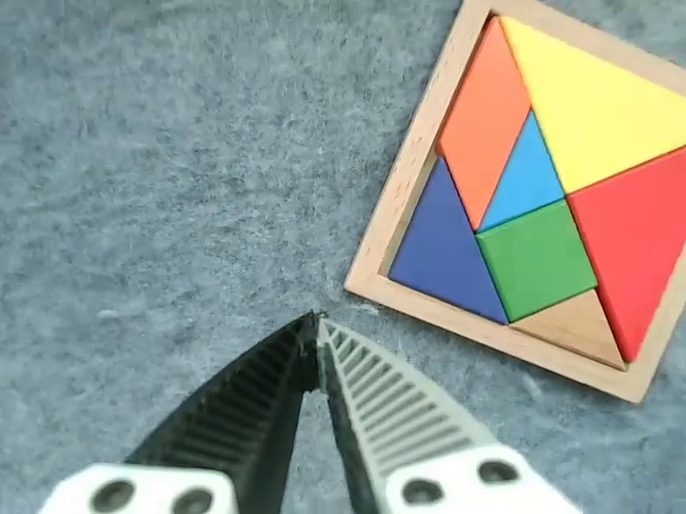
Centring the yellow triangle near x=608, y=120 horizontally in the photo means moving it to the left.
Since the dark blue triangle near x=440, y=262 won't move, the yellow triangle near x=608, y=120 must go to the left in the image to meet it.
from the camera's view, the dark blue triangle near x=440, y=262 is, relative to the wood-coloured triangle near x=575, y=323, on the left.
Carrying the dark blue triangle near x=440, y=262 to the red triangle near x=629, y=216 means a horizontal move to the right in the frame.
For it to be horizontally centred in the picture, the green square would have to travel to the left.
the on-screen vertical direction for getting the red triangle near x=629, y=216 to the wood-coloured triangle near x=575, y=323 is down
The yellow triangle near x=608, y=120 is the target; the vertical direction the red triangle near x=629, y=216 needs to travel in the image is up.
